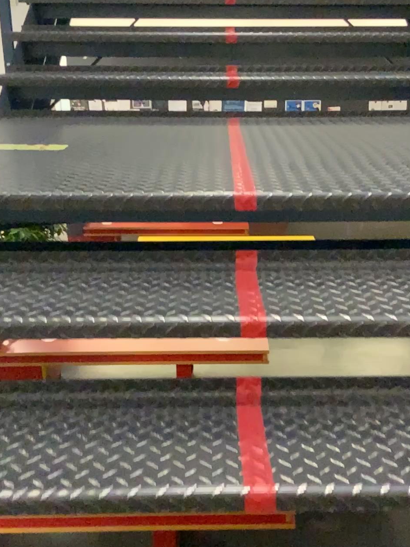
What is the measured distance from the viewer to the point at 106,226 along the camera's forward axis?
5.21 ft

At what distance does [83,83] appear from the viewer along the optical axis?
9.85ft

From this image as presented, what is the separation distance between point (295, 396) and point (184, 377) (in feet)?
0.72

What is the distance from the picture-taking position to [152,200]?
157 centimetres

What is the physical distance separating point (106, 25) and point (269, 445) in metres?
2.68

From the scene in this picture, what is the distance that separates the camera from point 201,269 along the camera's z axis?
1.51 m

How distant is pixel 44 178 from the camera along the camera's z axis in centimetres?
170

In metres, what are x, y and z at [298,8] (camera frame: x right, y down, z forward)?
(0.47, -1.34, 3.50)

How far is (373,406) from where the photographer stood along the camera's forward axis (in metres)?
1.29

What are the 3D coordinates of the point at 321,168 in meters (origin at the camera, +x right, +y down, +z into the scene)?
(0.31, -0.28, 1.82)

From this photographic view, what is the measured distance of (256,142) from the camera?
2.16 meters

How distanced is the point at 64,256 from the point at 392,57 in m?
2.17

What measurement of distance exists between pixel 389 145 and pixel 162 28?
1.69 meters

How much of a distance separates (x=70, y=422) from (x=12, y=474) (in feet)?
0.57

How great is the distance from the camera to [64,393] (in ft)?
4.39

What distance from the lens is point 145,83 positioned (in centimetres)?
295

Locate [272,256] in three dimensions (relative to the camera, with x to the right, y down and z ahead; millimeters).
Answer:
(155, -39, 1571)
